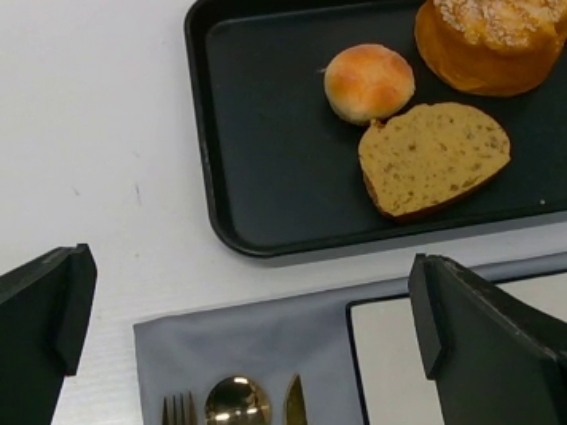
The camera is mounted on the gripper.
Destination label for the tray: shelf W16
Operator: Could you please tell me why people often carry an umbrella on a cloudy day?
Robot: They carry one to stay dry in case it rains.
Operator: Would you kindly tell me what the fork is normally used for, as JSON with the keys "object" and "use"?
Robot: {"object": "fork", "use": "picking up and eating food"}
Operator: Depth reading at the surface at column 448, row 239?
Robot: 44.9 centimetres
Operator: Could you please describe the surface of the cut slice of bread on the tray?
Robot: The slice is tan and dotted with darker, greenish-brown speckles.
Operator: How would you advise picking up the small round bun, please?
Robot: Hold it gently by its sides with light pressure so that it isn't squashed.
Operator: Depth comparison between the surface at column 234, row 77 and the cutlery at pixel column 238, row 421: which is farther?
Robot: The surface at column 234, row 77
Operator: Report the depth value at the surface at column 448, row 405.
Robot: 13.0 centimetres
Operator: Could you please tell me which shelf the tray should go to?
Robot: Shelf W16
